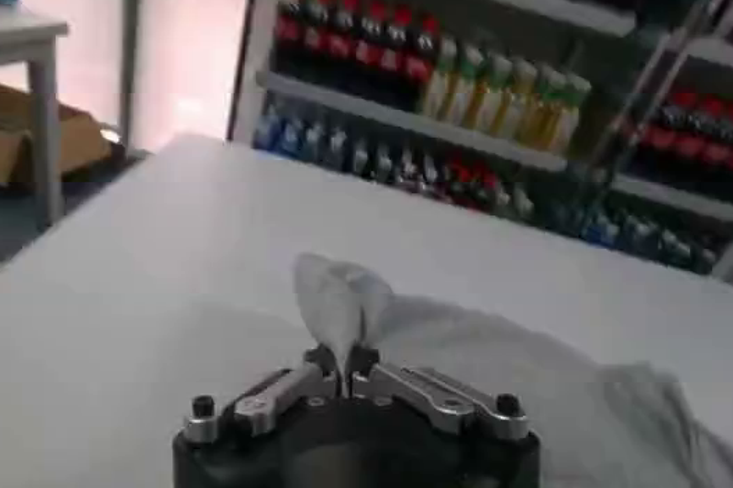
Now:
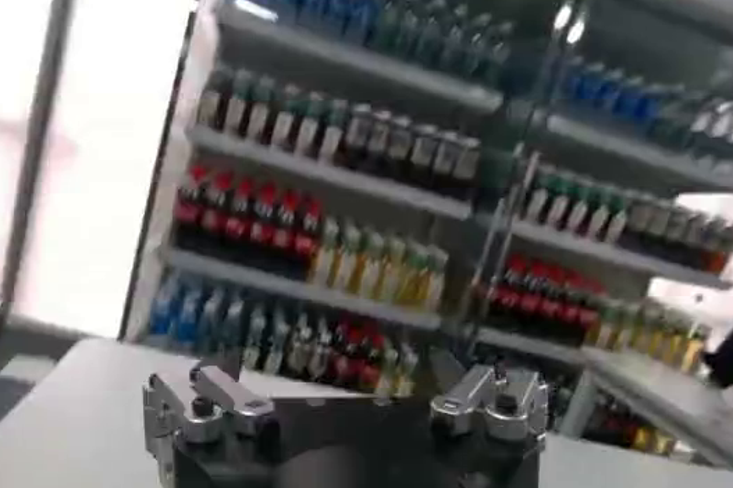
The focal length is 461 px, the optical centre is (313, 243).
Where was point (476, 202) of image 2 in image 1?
[642, 14]
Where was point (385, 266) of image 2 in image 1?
[509, 96]
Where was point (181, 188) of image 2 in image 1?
[280, 3]
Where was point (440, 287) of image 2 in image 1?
[573, 123]
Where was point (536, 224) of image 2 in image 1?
[726, 43]
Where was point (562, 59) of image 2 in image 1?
out of view
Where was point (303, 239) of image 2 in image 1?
[415, 62]
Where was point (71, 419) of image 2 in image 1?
[167, 201]
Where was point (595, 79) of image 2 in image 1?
out of view
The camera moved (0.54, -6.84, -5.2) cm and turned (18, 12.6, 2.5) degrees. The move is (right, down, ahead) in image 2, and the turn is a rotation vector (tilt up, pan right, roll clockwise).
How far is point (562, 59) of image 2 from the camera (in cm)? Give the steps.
Same point in image 1: out of view, so can't triangulate
Estimated depth ≈ 125.2 cm
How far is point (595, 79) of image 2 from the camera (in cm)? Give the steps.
Same point in image 1: out of view, so can't triangulate
Estimated depth ≈ 145.4 cm
